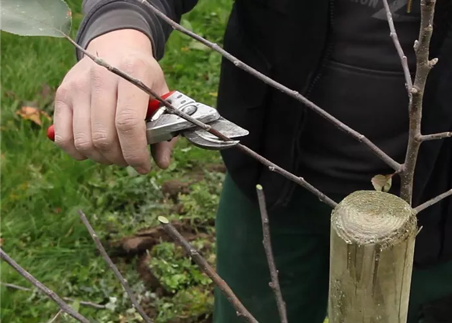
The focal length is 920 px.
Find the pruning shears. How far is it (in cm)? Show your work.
Pixel: (183, 127)
Opposite edges: (51, 125), (246, 131)
Apparent size = sqrt((246 - 51)^2 + (131 - 125)^2) = 195 px
Physical size: about 19.5 cm
Depth = focal length * physical size / apparent size = 920 * 19.5 / 195 = 92.0 cm
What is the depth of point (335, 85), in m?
1.140
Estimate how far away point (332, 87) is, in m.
1.142
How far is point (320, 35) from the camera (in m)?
1.095
